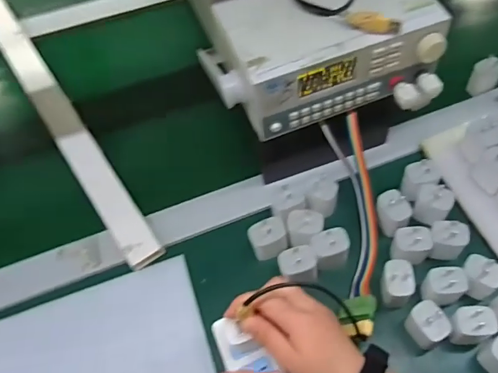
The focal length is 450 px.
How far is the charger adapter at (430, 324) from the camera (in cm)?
46.8
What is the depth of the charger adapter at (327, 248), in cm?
51.4
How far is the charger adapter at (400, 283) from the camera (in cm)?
49.2
